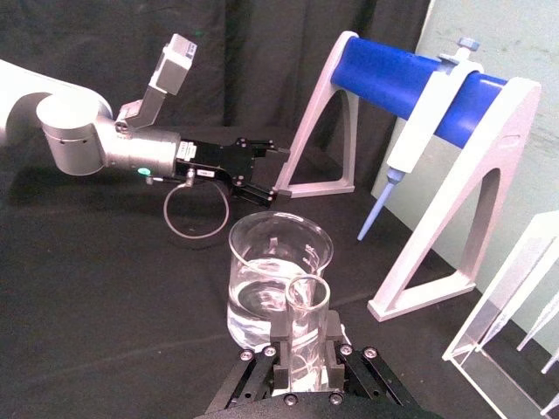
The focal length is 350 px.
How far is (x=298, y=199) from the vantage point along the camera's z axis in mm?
625

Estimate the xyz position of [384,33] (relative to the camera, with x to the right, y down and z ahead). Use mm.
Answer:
(265, -442, 853)

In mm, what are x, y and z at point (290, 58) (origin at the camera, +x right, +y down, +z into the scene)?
(28, -376, 845)

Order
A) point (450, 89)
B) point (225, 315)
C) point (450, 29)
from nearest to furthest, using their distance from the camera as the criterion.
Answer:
point (450, 89) → point (225, 315) → point (450, 29)

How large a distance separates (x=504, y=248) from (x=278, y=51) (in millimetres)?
685

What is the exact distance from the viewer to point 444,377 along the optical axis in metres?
0.358

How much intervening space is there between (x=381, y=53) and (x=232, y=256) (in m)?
0.330

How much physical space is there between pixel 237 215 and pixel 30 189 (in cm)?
32.0

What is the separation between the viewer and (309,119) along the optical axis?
546 millimetres

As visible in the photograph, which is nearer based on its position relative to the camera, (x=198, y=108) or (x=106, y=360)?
(x=106, y=360)

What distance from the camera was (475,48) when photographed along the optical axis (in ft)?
1.053

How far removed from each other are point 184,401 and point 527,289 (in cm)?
32.2

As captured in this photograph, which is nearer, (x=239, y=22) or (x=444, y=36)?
(x=239, y=22)

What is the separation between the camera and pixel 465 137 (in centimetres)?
33.5

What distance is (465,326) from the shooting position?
346 mm

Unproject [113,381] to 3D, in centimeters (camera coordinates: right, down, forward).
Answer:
(-14.8, 15.2, 30.4)

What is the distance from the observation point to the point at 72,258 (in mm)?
418

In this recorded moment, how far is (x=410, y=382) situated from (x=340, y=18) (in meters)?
0.790

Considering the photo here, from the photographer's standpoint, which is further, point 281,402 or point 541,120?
point 541,120

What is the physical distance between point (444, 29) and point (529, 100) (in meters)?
0.650

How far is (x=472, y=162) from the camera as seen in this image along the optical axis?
31.7cm

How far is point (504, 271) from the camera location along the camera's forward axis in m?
0.303

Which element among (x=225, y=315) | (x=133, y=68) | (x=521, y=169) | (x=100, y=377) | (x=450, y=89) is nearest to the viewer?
(x=100, y=377)
